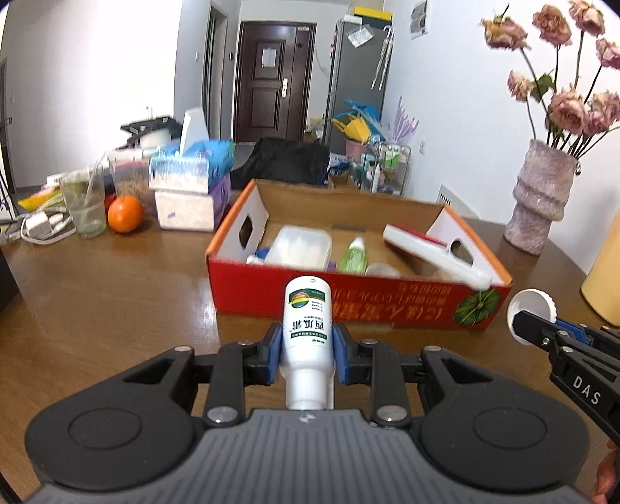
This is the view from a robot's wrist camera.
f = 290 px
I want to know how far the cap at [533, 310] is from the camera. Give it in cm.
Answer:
16.8 centimeters from the camera.
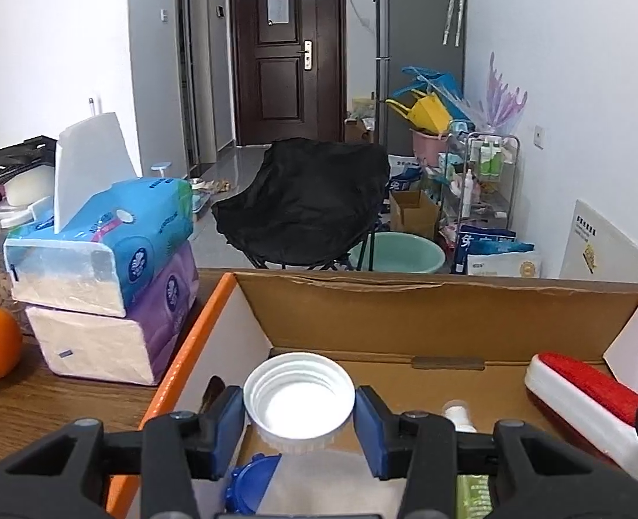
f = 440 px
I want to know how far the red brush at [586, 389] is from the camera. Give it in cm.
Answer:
21.9 centimeters from the camera.
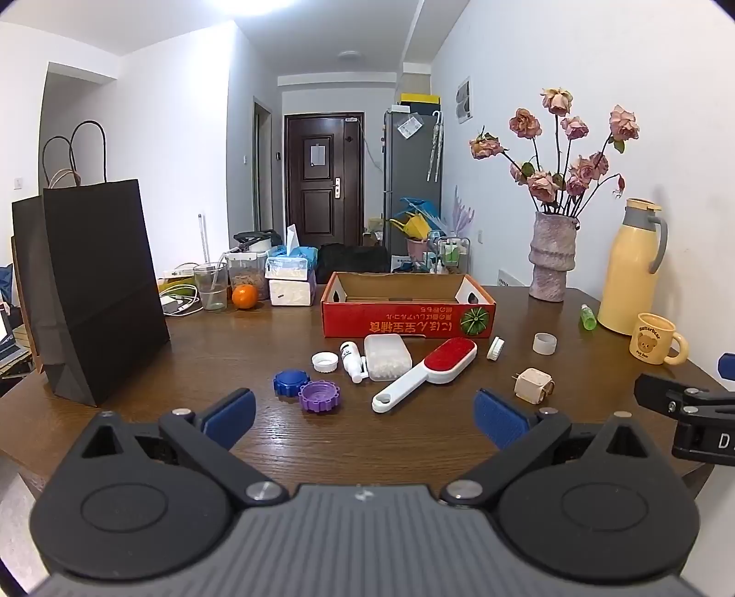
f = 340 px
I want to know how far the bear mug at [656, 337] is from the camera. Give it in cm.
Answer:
48.8 centimeters from the camera.
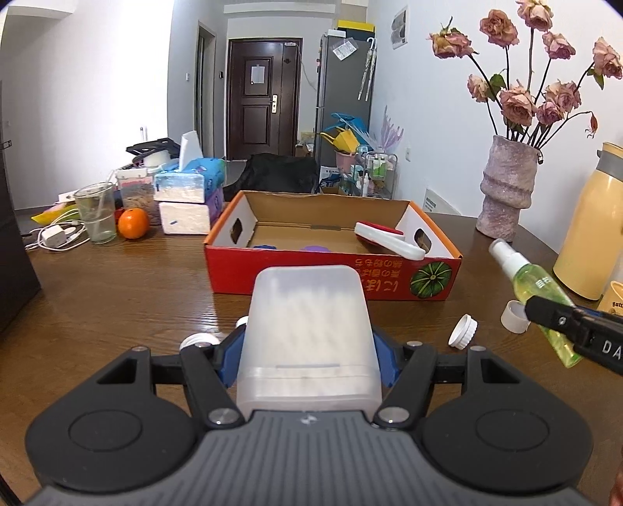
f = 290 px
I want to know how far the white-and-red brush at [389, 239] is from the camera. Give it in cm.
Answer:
37.0 centimeters from the camera.
